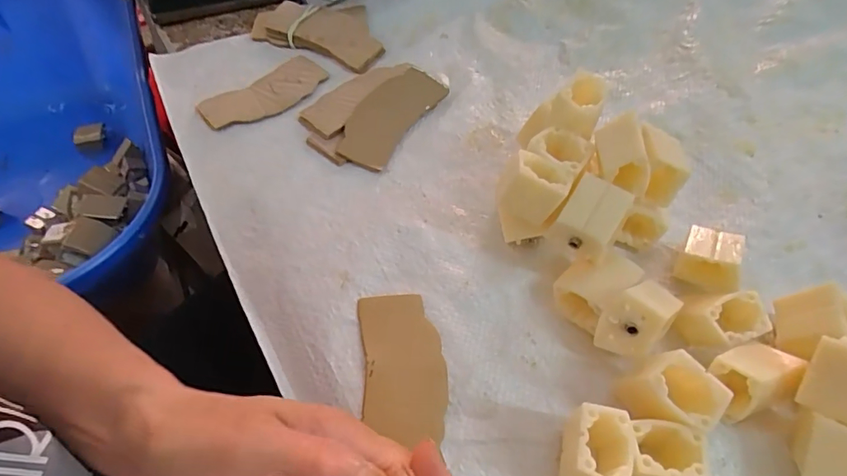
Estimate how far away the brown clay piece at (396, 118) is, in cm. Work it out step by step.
Edges: (425, 73), (349, 161)
Real size ≈ 9.4 cm
Size in the image = √((425 − 349)² + (161 − 73)²) = 116 px
Focal length ≈ 470 px
Depth = focal length × real size ÷ size in the image = 470 × 9.4 ÷ 116 = 38.1 cm
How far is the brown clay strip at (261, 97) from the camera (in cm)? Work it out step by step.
Edges: (206, 124), (322, 68)
Real size ≈ 11.0 cm
Size in the image = √((322 − 206)² + (124 − 68)²) = 129 px
Depth = focal length × real size ÷ size in the image = 470 × 11.0 ÷ 129 = 40.1 cm
